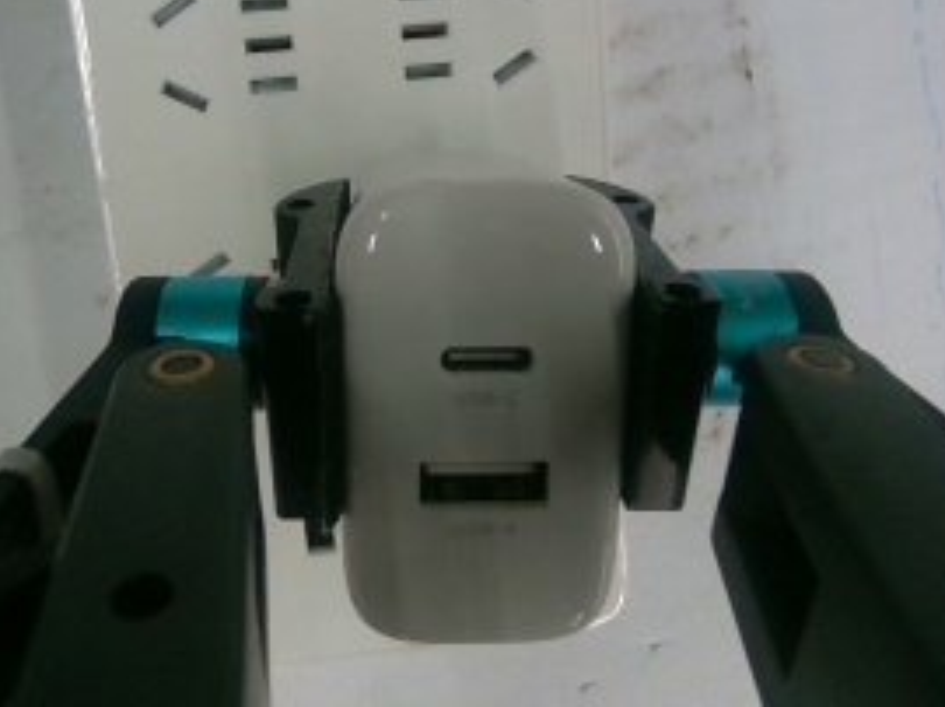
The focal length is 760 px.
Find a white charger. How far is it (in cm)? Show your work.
Pixel: (484, 267)
Edge pixels: (348, 402), (621, 402)
Span in pixels = 621 − 348 = 273 px
Actual span ≈ 3.1 cm
Depth = focal length × actual span / span in pixels = 760 × 3.1 / 273 = 8.6 cm
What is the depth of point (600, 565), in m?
0.093
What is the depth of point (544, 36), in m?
0.125
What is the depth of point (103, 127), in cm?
12.2
